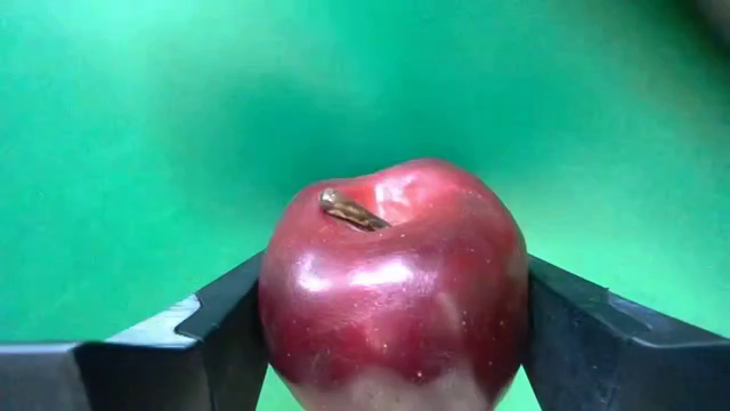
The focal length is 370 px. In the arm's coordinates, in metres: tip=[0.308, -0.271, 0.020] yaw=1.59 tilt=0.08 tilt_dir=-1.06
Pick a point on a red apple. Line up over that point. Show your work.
Red apple: pixel (394, 301)
Where the gripper would land: (401, 269)
Error right in the image ≈ -0.003 m
Error up in the image ≈ 0.018 m (as if seen from straight overhead; perspective puts the point's pixel below the landing spot)
Image right, in the arm's axes = (cos(yaw), sin(yaw)) = (cos(1.59), sin(1.59)) = (-0.019, 1.000)
Image up, in the arm's axes = (-sin(yaw), cos(yaw)) = (-1.000, -0.019)
Move = error right · image right + error up · image up = -0.003 · (-0.019, 1.000) + 0.018 · (-1.000, -0.019) = (-0.018, -0.003) m
New position = tip + move = (0.308, -0.271) + (-0.018, -0.003) = (0.290, -0.274) m
Distance to move = √((-0.018)² + (-0.003)²) = 0.018 m
Lined up already (within 0.02 m)? 0.018 < 0.02, so yes
